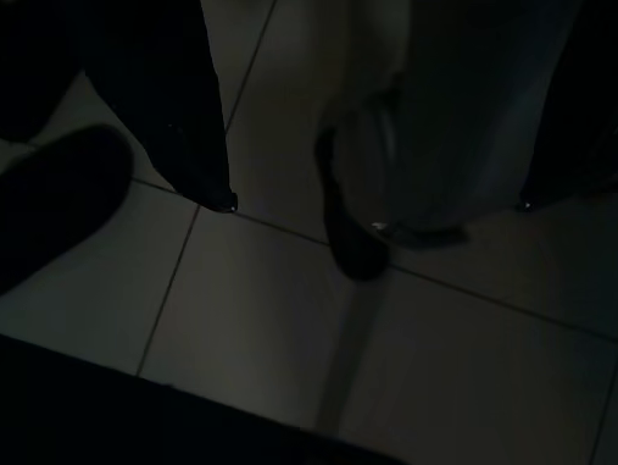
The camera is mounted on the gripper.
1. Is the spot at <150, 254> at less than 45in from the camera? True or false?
true
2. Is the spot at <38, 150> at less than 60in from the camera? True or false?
true
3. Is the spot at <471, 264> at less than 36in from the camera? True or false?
true
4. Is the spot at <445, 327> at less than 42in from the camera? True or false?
true
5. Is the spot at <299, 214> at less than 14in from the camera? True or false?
false
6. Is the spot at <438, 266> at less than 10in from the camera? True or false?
false
